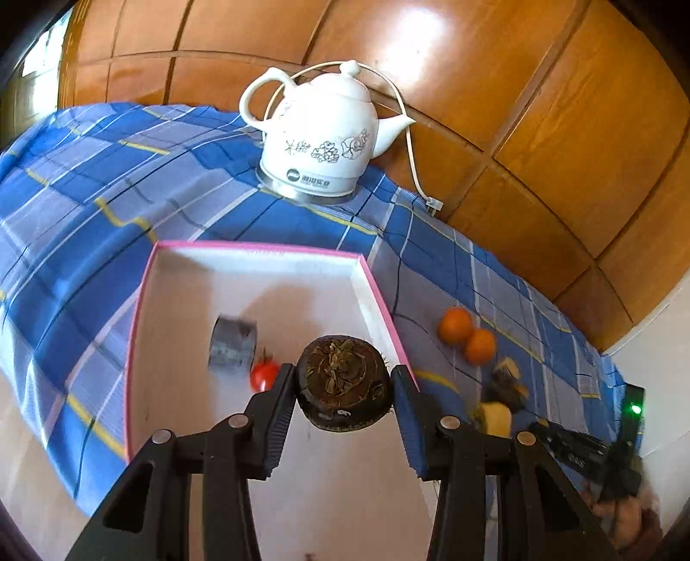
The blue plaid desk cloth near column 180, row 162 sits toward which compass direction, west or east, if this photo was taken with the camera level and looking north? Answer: west
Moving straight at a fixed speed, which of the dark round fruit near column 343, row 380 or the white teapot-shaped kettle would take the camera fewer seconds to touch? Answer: the dark round fruit
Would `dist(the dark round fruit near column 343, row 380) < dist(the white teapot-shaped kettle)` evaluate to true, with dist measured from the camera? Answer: yes
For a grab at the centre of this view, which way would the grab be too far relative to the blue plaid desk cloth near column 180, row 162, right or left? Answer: right
